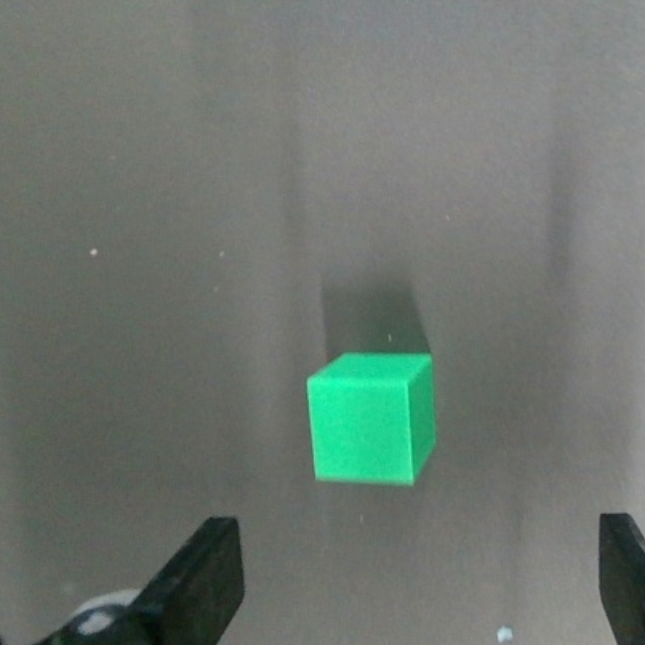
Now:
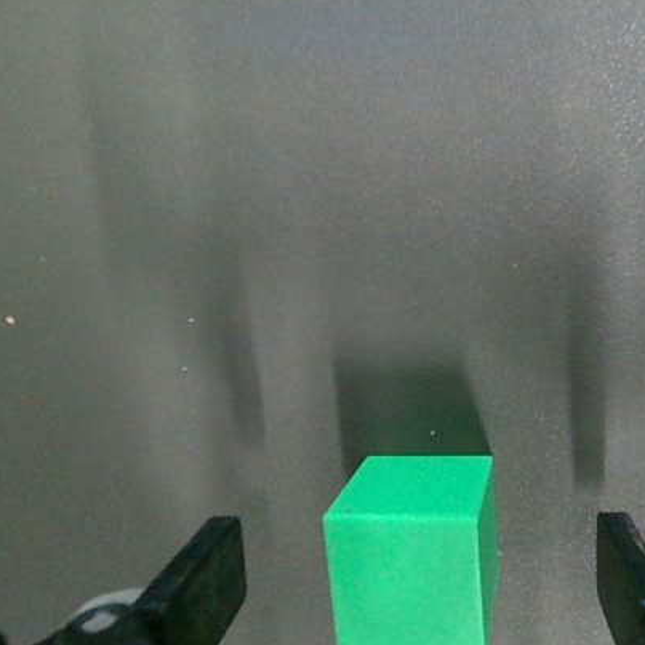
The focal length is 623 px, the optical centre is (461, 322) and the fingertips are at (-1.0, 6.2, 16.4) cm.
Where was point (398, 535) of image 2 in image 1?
[357, 395]
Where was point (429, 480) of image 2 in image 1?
[382, 364]
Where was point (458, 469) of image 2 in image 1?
[405, 361]
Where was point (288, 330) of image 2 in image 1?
[290, 260]
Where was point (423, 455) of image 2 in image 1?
[382, 352]
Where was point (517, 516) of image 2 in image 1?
[451, 402]
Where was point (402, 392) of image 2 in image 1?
[368, 307]
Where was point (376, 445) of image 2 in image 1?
[350, 345]
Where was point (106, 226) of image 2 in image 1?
[163, 185]
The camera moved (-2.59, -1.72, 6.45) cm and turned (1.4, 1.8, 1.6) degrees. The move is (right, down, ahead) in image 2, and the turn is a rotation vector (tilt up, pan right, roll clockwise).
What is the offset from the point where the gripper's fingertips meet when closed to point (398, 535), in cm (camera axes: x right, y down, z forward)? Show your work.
In image 1: (357, 395)
Lens distortion: small
Without the rotation = (357, 395) rotated by (-1.4, -1.8, -1.6) degrees = (339, 414)
Disparity in y = 414 - 535 = -121 px
Pixels from centre = 414 - 322 = 92 px
Depth = (focal length * move down - pixels from centre * move ahead) / disparity = (623 * (-1.72) - 92 * 6.45) / (-121) = (-1071.56 - 593.4) / (-121) = -1664.96 / (-121) = 13.8 cm
Right of the camera = (x - centre x) * depth / focal length = (398 - 461) * 13.8 / 623 = -1.4 cm
Down from the camera = (y - centre y) * depth / focal length = (535 - 322) * 13.8 / 623 = 4.7 cm
Offset = (right, down, depth) - fingertips = (-1.4, 4.7, 13.8) - (-1.0, 6.2, 16.4) = (-0.4, -1.5, -2.6) cm
Is that point where the fingertips would close? maybe
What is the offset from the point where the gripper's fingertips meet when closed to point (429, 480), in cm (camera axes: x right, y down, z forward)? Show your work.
In image 1: (382, 364)
Lens distortion: small
Without the rotation = (382, 364) rotated by (-1.4, -1.8, -1.6) degrees = (363, 382)
Disparity in y = 382 - 480 = -98 px
Pixels from centre = 382 - 322 = 60 px
Depth = (focal length * move down - pixels from centre * move ahead) / disparity = (623 * (-1.72) - 60 * 6.45) / (-98) = (-1071.56 - 387) / (-98) = -1458.56 / (-98) = 14.9 cm
Right of the camera = (x - centre x) * depth / focal length = (429 - 461) * 14.9 / 623 = -0.8 cm
Down from the camera = (y - centre y) * depth / focal length = (480 - 322) * 14.9 / 623 = 3.8 cm
Offset = (right, down, depth) - fingertips = (-0.8, 3.8, 14.9) - (-1.0, 6.2, 16.4) = (0.2, -2.4, -1.5) cm
Is that point where the fingertips would close? no
